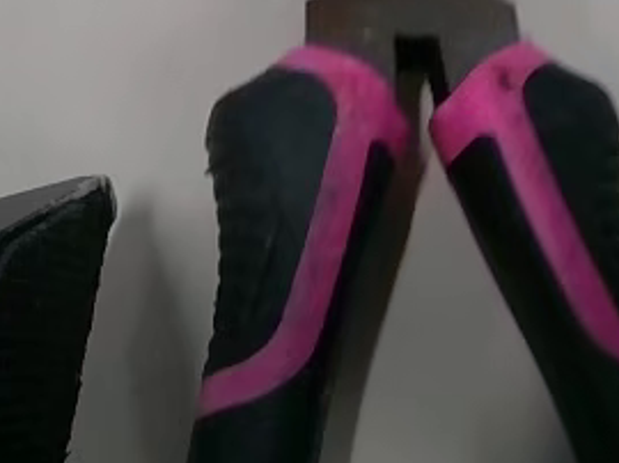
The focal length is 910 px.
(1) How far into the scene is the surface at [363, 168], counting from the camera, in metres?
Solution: 0.093 metres
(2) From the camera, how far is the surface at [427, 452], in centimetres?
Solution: 10.0 centimetres
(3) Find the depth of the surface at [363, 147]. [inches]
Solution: 3.7 inches
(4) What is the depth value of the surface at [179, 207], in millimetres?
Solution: 108 millimetres
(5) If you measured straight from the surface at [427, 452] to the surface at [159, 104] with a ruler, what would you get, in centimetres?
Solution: 5.3 centimetres
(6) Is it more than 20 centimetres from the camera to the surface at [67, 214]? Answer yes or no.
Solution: No
